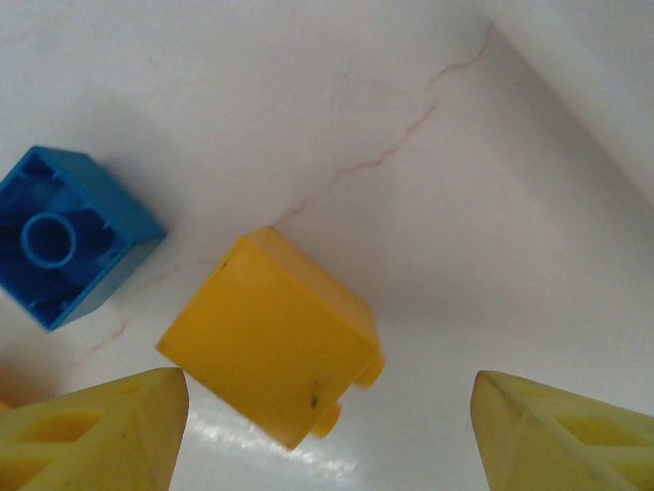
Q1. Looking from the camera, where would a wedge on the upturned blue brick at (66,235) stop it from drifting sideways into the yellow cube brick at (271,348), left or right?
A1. right

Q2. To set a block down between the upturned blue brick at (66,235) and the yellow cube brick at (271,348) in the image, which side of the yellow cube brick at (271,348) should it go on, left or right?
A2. left

